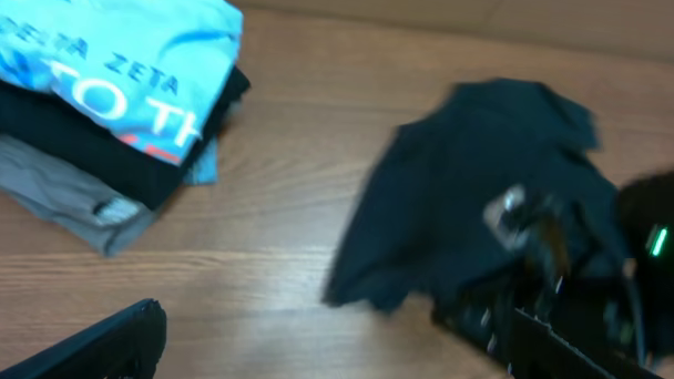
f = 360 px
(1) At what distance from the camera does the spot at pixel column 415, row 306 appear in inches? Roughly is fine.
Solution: 18 in
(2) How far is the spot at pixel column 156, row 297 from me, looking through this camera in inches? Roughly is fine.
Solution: 16 in
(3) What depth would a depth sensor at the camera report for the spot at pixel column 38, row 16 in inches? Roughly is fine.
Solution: 12 in
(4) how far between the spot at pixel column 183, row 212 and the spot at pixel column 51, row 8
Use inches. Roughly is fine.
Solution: 9 in
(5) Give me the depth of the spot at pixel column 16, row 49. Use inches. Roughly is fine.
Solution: 11 in
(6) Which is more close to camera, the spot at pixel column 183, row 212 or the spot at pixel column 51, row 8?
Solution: the spot at pixel column 51, row 8
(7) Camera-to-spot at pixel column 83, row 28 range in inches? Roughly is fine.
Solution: 12 in
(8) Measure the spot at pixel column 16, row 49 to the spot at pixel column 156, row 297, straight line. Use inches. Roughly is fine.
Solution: 10 in
